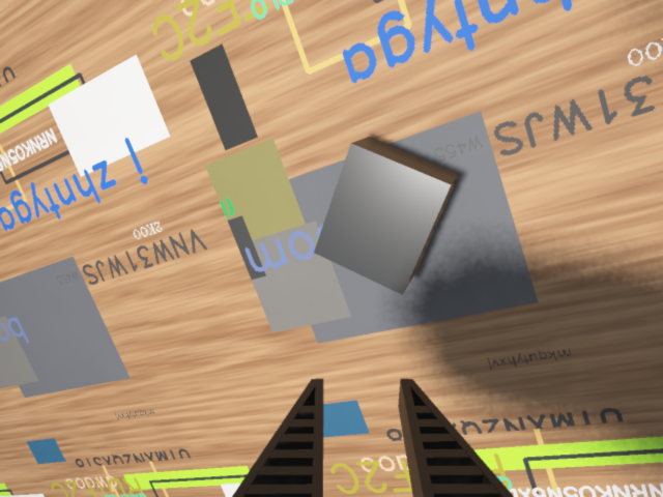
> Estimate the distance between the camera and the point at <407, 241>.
The camera is 207 millimeters from the point at <407, 241>.
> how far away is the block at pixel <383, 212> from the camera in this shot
The camera is 207 millimeters from the block at pixel <383, 212>.
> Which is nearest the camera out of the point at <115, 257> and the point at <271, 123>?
The point at <271, 123> is closer to the camera.
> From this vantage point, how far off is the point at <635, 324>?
209 millimeters, roughly.
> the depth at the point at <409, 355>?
Depth: 250 millimeters.
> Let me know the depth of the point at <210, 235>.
Somewhere near 271 millimeters.
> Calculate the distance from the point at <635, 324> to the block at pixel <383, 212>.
112 millimeters
